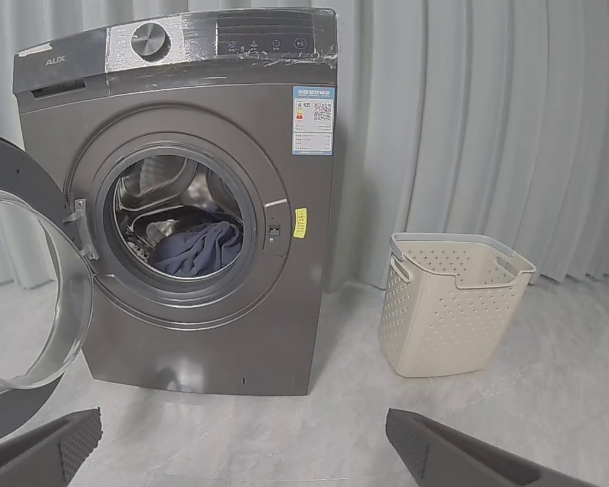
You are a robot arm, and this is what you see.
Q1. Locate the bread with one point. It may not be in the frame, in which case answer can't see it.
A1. can't see it

